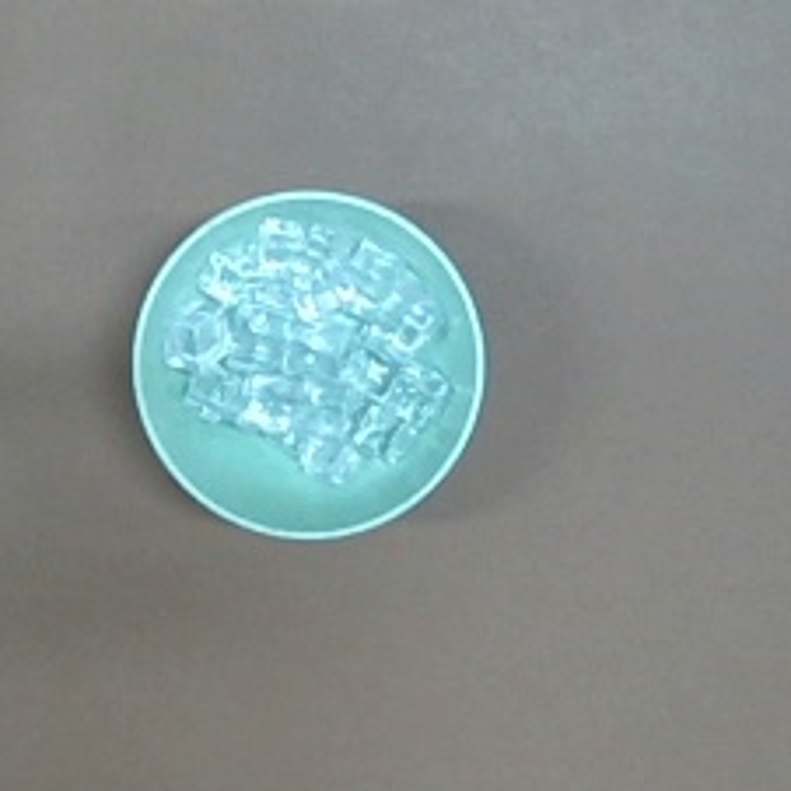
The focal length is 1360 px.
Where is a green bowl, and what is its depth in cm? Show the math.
Location: (232, 470)
Edges: (134, 365), (484, 365)
Span in pixels = 484 - 134 = 350 px
Real span ~ 13.6 cm
Depth = focal length * real span / span in pixels = 1360 * 13.6 / 350 = 52.8 cm
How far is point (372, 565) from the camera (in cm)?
58.4
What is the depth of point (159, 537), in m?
0.583
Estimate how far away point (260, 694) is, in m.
0.594
